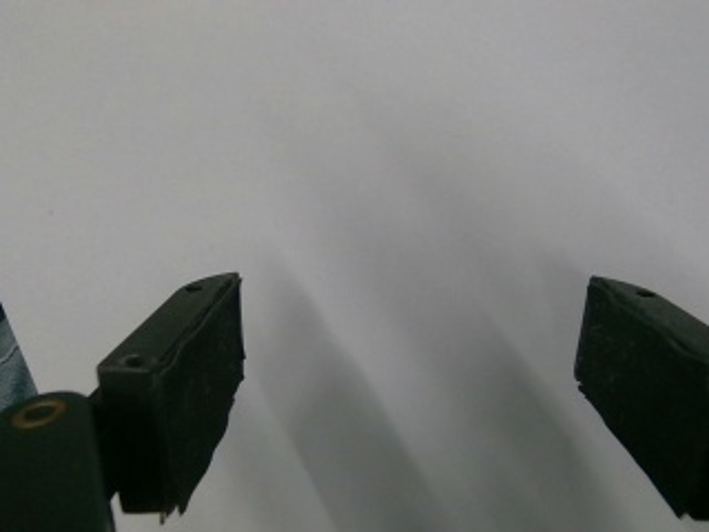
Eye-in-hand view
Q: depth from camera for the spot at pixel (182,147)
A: 14.7 centimetres
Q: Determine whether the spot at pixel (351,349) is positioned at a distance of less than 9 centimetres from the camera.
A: no
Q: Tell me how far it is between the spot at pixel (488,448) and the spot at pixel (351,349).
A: 3.9 centimetres
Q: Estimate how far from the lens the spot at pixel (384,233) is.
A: 13.0 centimetres
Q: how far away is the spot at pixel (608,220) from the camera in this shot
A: 12.6 centimetres
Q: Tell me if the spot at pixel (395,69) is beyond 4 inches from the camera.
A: yes
